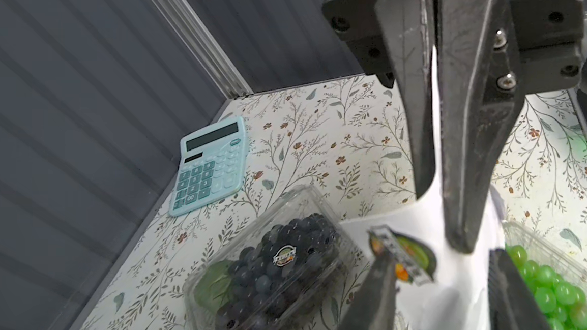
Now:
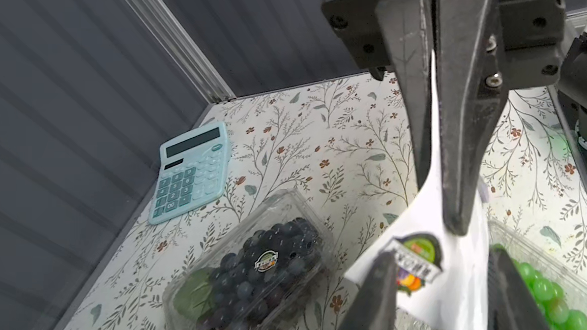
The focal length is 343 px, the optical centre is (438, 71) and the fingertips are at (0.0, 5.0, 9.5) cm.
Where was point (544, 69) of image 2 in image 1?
[563, 70]
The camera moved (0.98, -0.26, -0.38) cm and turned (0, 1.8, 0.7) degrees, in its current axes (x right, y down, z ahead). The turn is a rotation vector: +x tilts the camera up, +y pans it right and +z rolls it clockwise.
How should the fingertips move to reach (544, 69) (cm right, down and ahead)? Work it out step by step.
Same point in image 1: (563, 70)
Lens distortion: small
Corrected for the turn = (563, 70) rotated by (0, -1.8, -0.7) degrees = (551, 69)
Parallax in x = 551 - 544 = 7 px, too small to triangulate
Depth ≈ 16.5 cm
Right of the camera = (x - centre x) × depth / focal length = (544 - 438) × 16.5 / 343 = 5.1 cm
Down from the camera = (y - centre y) × depth / focal length = (69 - 71) × 16.5 / 343 = -0.1 cm
Offset = (right, down, depth) - fingertips = (5.1, -0.1, 16.5) - (0.0, 5.0, 9.5) = (5.1, -5.1, 7.0) cm
Would closing now pinch that exact spot? no
